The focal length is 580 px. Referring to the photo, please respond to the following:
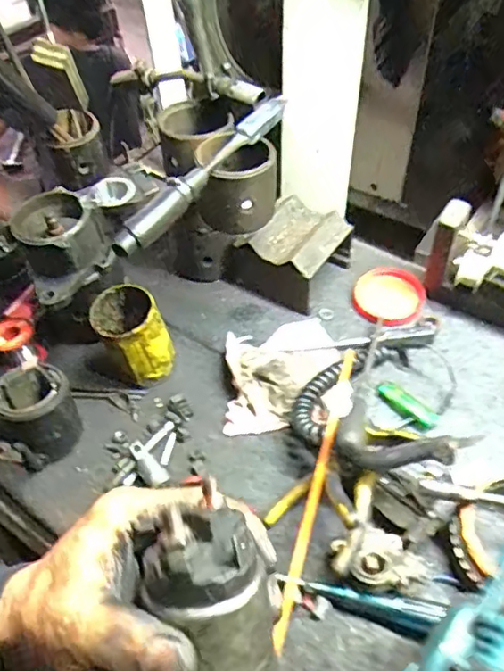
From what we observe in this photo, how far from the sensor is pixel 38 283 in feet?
2.099

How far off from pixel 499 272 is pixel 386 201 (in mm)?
599

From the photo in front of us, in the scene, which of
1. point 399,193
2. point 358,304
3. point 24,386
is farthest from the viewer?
point 399,193

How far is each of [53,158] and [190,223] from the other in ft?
3.843

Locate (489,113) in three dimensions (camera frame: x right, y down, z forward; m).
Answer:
(0.470, -0.439, 1.151)

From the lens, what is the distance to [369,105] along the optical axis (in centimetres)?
107.6

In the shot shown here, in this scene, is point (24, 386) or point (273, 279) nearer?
point (24, 386)

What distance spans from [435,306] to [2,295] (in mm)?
558

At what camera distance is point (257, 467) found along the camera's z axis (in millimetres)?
644

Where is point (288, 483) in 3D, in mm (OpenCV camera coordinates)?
(40, 160, 632)

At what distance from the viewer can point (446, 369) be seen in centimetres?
70.1

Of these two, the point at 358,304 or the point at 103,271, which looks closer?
the point at 103,271

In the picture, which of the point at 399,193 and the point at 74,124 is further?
the point at 399,193

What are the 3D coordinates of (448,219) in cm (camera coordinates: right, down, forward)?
(22.4, -13.3, 66.4)

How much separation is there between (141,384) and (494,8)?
0.839 m

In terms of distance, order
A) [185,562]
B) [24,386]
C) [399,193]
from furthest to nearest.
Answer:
[399,193] → [24,386] → [185,562]

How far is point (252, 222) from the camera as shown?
0.651 m

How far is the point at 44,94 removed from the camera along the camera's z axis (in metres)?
0.548

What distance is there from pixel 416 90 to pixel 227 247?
23.05 inches

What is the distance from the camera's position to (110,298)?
0.650 meters

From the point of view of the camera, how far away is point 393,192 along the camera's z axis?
122.7 centimetres

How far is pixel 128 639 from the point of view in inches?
9.08

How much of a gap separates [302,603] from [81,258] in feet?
1.354
